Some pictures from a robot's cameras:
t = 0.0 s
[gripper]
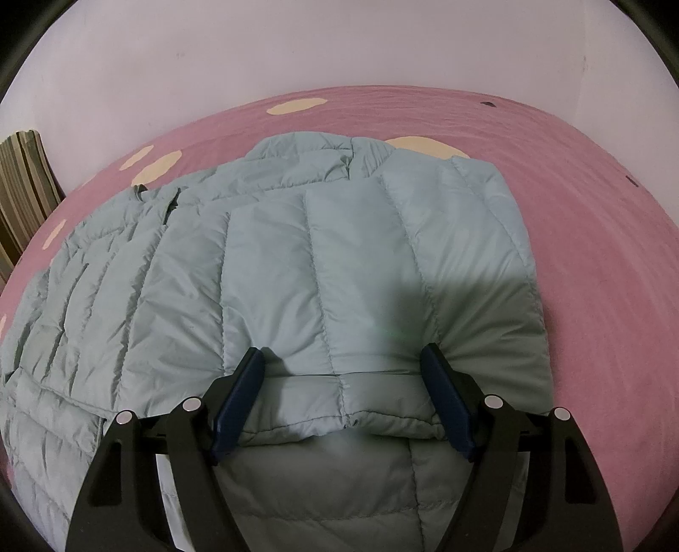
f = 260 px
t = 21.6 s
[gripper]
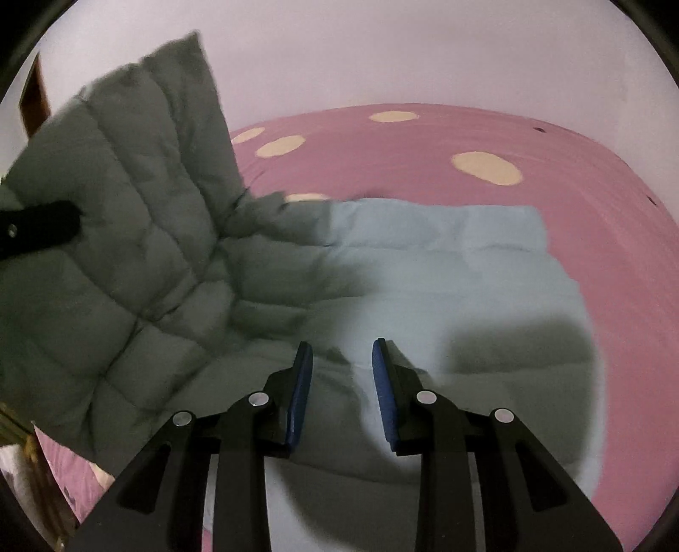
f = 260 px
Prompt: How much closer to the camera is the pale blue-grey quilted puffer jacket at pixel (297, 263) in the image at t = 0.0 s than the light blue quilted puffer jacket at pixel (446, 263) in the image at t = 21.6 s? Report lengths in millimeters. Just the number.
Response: 64

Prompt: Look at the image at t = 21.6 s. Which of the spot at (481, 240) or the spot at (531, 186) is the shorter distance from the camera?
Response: spot at (481, 240)

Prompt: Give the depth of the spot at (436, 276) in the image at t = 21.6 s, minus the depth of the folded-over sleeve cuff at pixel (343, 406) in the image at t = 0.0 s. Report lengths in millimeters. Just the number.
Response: 103

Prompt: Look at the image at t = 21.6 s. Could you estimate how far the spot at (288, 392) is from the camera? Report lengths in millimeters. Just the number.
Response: 85

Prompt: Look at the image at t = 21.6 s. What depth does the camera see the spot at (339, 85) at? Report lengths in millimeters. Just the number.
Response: 630

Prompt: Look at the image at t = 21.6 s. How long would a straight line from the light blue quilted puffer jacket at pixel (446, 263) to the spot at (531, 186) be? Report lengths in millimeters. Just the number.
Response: 254

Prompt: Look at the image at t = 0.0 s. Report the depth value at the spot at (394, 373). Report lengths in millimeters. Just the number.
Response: 102

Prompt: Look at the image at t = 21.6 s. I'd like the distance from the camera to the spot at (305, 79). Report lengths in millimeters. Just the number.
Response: 626

